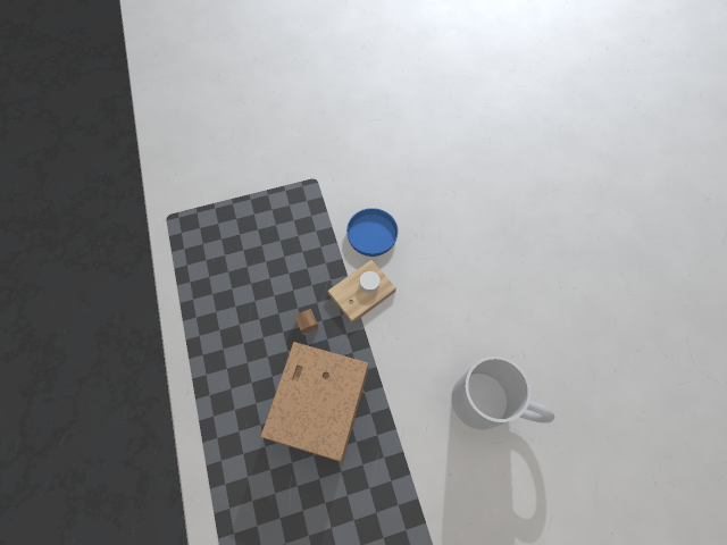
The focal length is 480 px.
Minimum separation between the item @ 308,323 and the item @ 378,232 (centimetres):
10 cm
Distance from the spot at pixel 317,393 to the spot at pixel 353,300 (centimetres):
13 cm
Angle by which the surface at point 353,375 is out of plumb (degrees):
90 deg
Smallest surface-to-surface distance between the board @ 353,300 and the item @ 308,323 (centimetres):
3 cm
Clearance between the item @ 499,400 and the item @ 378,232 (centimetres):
18 cm
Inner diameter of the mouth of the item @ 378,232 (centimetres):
6 cm
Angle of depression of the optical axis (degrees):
67 deg
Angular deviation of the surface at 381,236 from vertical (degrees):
90 deg
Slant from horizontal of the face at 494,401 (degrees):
0 deg
